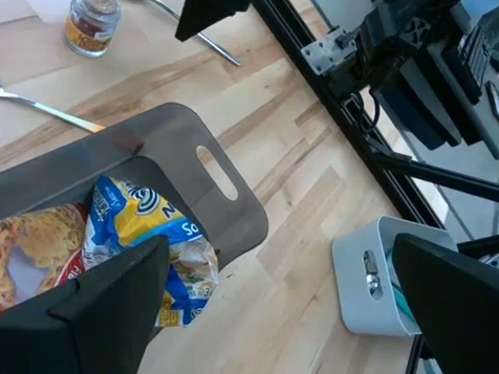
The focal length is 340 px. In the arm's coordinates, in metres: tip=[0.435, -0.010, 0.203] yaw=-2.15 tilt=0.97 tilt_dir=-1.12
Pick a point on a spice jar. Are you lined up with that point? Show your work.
Spice jar: pixel (93, 18)
Going straight down, the gripper lands at: (100, 306)
Error right in the image ≈ -0.061 m
Error up in the image ≈ 0.234 m
Image right, in the arm's axes = (cos(yaw), sin(yaw)) = (cos(-2.15), sin(-2.15)) = (-0.547, -0.837)
Image up, in the arm's axes = (-sin(yaw), cos(yaw)) = (0.837, -0.547)
Move = error right × image right + error up × image up = -0.061 × (-0.547, -0.837) + 0.234 × (0.837, -0.547) = (0.229, -0.077) m
Target = tip + move = (0.435, -0.010) + (0.229, -0.077) = (0.664, -0.087) m
Length of the move = √(0.229² + (-0.077)²) = 0.242 m
Lined up (within 0.02 m)? 0.242 ≥ 0.02, so no
